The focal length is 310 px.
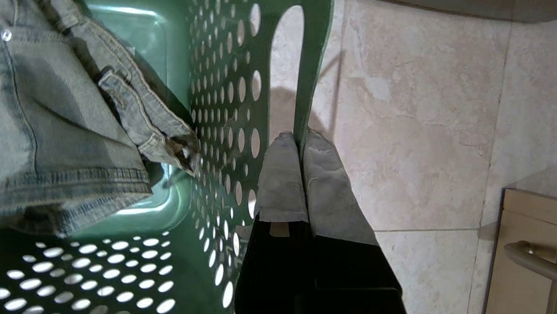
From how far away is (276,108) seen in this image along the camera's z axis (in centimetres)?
47.0

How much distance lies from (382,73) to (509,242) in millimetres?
415

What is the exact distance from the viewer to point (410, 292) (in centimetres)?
59.2

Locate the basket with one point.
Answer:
(215, 75)

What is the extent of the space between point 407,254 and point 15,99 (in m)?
0.600

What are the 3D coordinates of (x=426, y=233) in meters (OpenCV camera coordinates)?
(0.275, 0.141, 0.578)

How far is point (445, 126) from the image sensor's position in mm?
552

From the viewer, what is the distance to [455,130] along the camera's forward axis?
1.835 ft

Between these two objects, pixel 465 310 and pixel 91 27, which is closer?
pixel 91 27

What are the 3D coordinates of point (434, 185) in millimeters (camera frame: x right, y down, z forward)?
(283, 50, 564)

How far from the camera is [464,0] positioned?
1.475 ft

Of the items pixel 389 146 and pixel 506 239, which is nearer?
pixel 389 146

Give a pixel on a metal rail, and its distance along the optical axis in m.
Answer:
(539,261), 0.490 m

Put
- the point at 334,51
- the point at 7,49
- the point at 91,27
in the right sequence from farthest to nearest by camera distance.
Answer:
the point at 334,51 → the point at 91,27 → the point at 7,49

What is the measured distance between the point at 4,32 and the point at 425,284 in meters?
0.706

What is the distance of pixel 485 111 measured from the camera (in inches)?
22.51

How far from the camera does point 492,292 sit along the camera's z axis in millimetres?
634

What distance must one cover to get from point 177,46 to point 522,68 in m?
0.621

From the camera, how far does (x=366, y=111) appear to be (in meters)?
0.506
